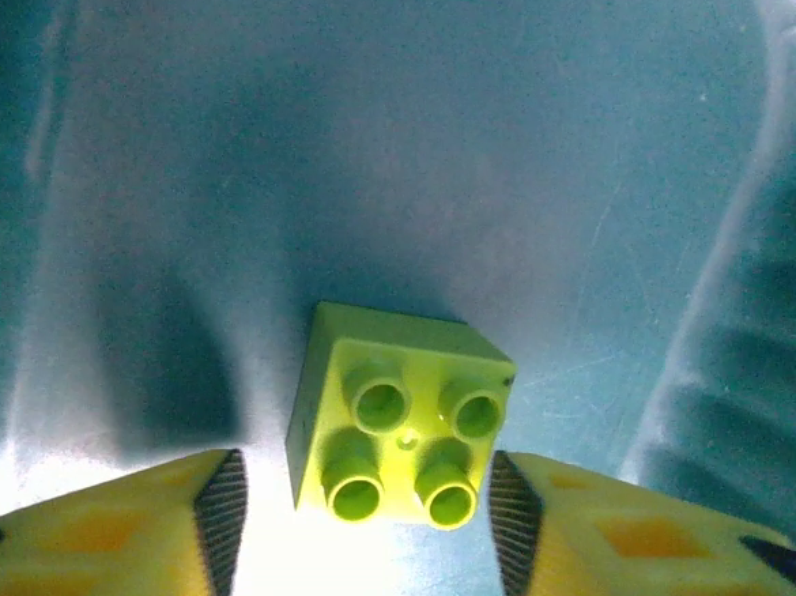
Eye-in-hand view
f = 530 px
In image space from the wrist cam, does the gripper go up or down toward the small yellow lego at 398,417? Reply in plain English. In the picture, up.
